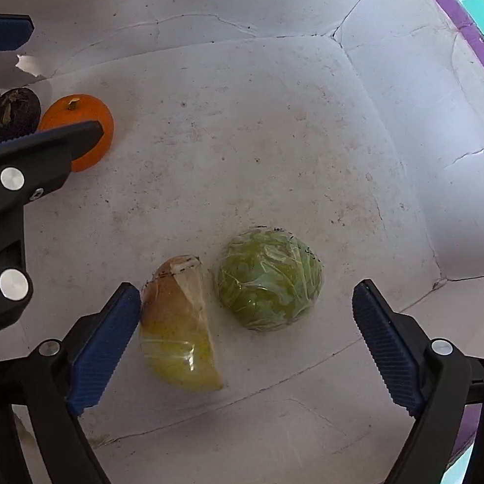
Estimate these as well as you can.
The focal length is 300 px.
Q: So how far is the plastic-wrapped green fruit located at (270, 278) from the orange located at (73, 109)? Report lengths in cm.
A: The orange located at (73, 109) lies at a distance from the plastic-wrapped green fruit located at (270, 278) of about 13.7cm.
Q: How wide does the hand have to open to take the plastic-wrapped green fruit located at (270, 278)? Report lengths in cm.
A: In reality, the plastic-wrapped green fruit located at (270, 278) is 5.4cm wide.
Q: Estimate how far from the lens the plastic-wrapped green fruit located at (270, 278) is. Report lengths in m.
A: The plastic-wrapped green fruit located at (270, 278) sits 0.143m from the camera.
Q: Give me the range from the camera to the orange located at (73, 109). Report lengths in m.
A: From the viewpoint of this photo, the orange located at (73, 109) is 0.138m away.
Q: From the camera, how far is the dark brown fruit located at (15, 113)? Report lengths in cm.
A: The z-distance from the camera to the dark brown fruit located at (15, 113) is 13.9cm.
